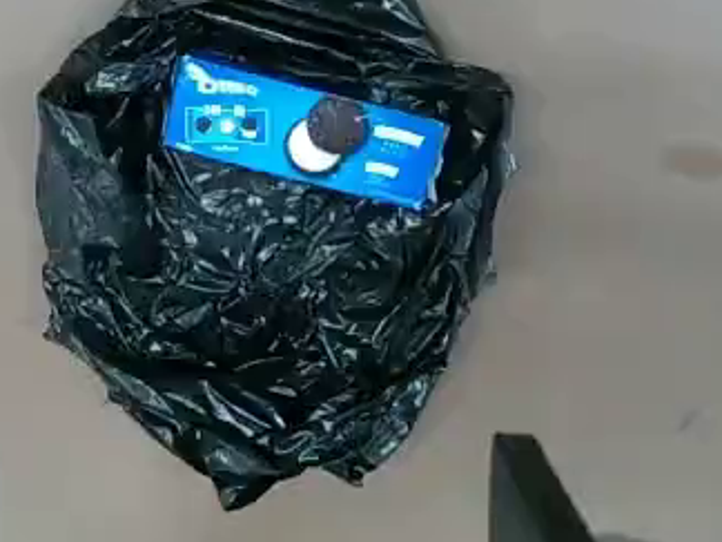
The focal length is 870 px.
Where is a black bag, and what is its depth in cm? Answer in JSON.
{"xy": [270, 320], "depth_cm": 64.5}
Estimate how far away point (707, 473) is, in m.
0.68
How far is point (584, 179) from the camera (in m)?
0.62
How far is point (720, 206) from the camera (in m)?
0.63
